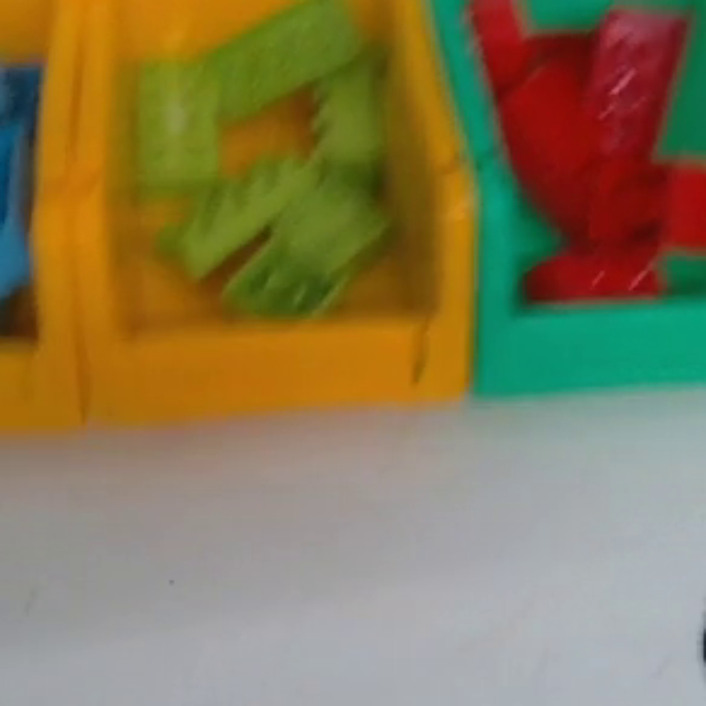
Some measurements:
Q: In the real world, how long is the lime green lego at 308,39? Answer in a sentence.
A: Measured end to end, the lime green lego at 308,39 is approximately 2.4 inches.
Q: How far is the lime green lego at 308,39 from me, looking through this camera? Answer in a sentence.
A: From where the picture was taken, the lime green lego at 308,39 is about 14.7 inches away.
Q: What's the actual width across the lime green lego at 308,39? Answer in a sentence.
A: To grasp the lime green lego at 308,39, the gripper must open about 1.2 inches.
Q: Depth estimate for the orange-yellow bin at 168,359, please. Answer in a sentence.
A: The distance from the camera to the orange-yellow bin at 168,359 is 11.6 inches.
